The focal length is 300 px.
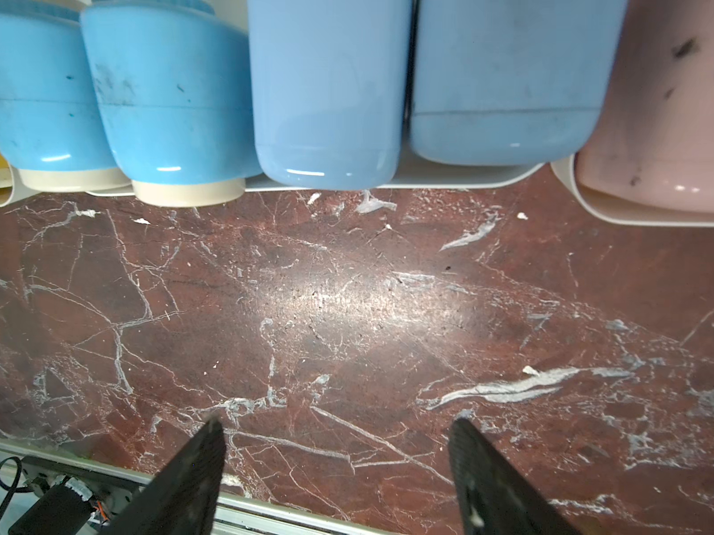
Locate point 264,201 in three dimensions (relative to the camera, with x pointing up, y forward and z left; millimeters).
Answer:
(42, 200, 64)

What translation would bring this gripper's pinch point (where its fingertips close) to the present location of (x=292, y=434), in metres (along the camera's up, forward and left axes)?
(-0.097, 0.184, 0.055)

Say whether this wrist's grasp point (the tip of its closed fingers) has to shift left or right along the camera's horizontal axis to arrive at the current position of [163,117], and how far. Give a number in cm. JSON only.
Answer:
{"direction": "left", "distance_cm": 6.3}

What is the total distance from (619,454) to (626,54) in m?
0.241

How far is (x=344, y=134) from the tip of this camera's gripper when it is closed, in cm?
9.1

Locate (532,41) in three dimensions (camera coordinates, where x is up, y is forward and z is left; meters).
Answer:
(0.057, 0.084, -0.047)

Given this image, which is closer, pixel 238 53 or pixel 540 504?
pixel 540 504

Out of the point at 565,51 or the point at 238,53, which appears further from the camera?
the point at 238,53

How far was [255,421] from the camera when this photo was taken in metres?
0.282

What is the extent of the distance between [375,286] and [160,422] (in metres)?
0.285

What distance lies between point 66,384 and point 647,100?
50.1 centimetres

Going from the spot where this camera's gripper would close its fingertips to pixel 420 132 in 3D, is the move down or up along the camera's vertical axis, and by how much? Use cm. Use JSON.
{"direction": "up", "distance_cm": 9.0}

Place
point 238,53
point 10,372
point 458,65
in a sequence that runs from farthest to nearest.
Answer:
point 10,372, point 238,53, point 458,65

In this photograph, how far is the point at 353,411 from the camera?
25.5 cm

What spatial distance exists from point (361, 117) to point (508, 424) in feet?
0.758

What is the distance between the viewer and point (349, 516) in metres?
0.307

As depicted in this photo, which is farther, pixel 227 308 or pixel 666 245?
pixel 227 308

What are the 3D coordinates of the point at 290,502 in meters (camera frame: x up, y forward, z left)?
(-0.232, 0.317, 0.071)

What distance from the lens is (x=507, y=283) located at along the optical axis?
19.4cm

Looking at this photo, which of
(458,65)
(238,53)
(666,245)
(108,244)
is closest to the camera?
(458,65)

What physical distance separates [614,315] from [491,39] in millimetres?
178

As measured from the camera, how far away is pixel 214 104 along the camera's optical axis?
10.8 cm

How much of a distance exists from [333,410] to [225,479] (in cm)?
17.5

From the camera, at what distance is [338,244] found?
0.203 m

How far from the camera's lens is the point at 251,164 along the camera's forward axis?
0.133 meters

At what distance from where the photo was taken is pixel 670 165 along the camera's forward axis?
0.093 metres

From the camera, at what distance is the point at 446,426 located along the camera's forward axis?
243mm
